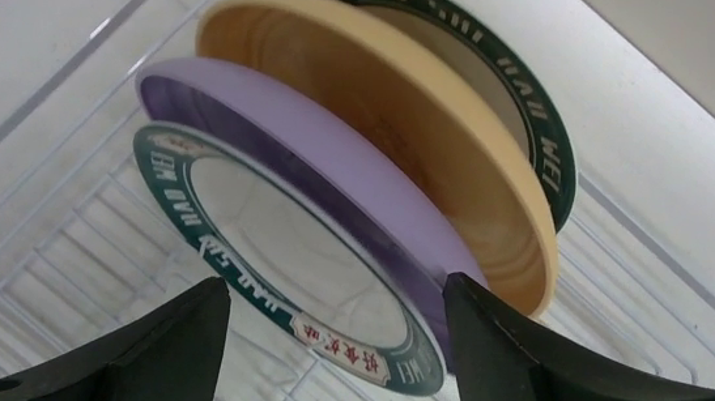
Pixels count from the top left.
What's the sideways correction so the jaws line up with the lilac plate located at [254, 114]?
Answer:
2.4 cm left.
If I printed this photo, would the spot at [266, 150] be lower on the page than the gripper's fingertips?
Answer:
No.
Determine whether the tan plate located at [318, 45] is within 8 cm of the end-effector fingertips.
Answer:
No.
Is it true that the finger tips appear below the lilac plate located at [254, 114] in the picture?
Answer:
Yes.
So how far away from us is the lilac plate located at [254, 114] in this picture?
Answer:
15.2 cm.
